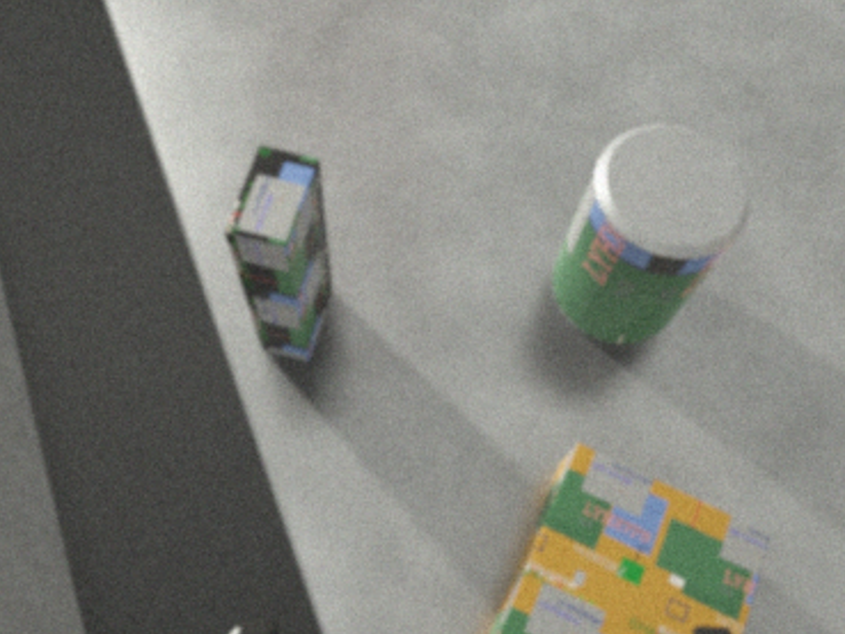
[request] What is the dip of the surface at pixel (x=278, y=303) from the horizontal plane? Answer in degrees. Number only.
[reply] 90
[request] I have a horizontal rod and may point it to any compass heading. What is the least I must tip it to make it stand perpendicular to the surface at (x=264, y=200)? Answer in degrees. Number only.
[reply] 90
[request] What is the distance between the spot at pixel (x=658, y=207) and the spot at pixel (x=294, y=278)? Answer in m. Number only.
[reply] 0.168
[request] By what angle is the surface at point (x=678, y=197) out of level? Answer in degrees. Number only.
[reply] 0
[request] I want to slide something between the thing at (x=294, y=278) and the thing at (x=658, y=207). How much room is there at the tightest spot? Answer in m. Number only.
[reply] 0.127
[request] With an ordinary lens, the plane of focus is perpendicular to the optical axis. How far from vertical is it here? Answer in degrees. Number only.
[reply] 66
